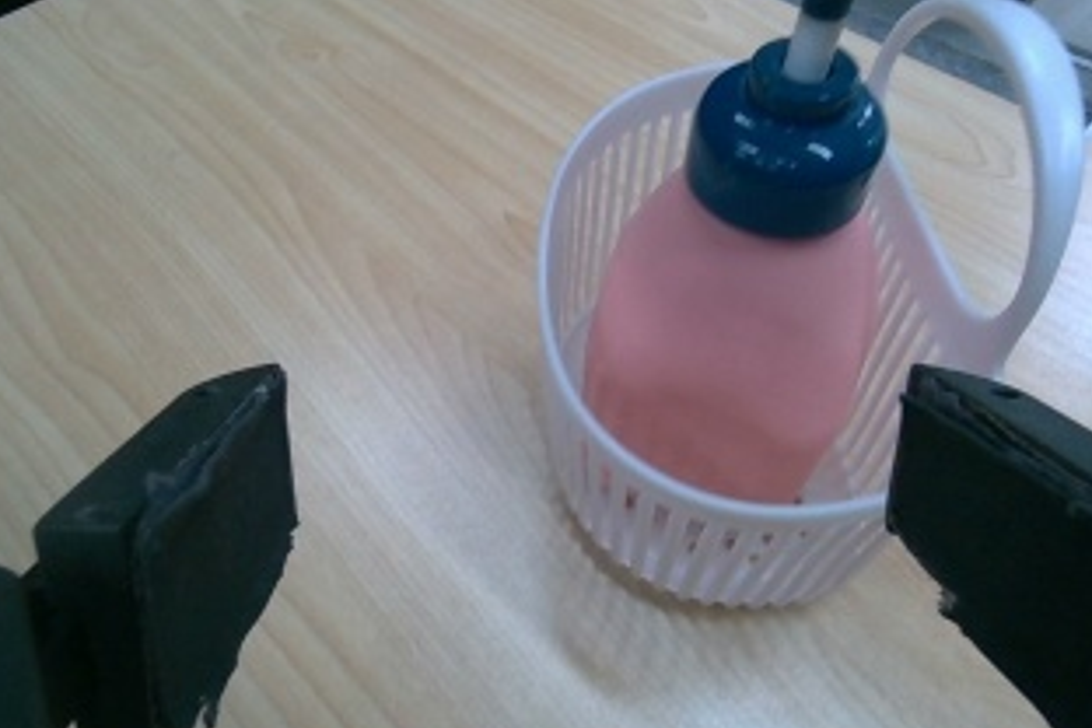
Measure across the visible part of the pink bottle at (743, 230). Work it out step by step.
True size ~ 5.3 cm
Edges: (644, 202), (876, 268)
Size in the image = sqrt((876 - 644)**2 + (268 - 202)**2) = 241 px
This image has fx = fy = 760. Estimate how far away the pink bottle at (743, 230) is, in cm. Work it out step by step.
Depth = focal length * true size / size in the image = 760 * 5.3 / 241 = 16.7 cm
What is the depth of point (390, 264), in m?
0.307
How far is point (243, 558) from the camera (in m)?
0.080
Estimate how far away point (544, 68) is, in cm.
37.8
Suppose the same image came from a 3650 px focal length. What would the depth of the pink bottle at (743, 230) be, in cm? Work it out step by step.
Depth = focal length * true size / size in the image = 3650 * 5.3 / 241 = 80.3 cm
